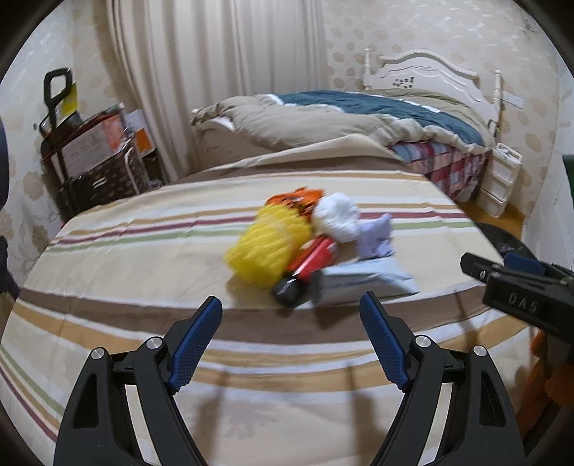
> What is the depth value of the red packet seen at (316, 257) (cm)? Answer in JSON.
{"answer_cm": 17.4}
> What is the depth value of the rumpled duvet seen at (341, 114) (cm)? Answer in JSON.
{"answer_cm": 47.0}
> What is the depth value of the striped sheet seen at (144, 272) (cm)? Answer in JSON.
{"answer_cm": 19.9}
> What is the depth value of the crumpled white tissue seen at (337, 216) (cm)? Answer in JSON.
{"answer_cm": 19.0}
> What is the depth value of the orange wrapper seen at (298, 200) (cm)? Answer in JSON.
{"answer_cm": 21.3}
